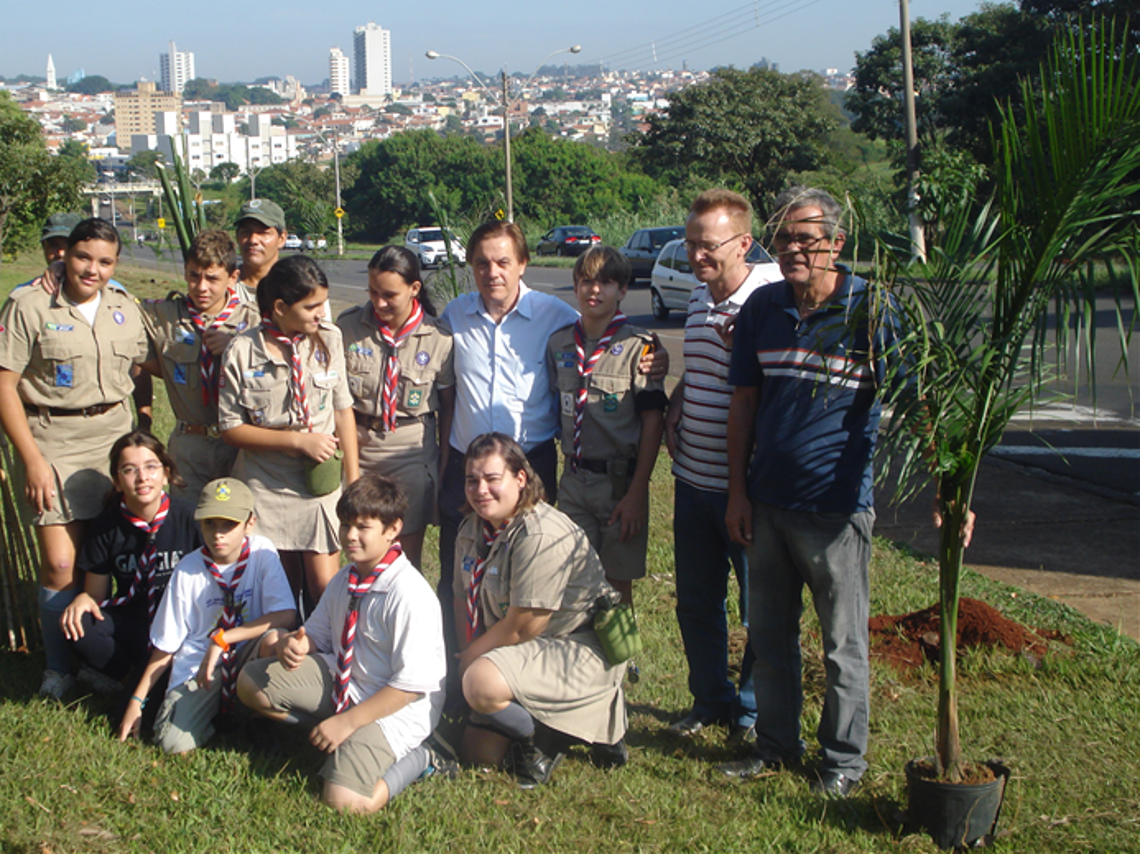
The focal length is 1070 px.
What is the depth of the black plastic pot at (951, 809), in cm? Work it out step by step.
Edges: (905, 774), (1010, 774)
True size: about 32.3 cm
Size in pixels = 1010 - 905 = 105 px
Depth = focal length * true size / size in pixels = 1070 * 32.3 / 105 = 329.2 cm
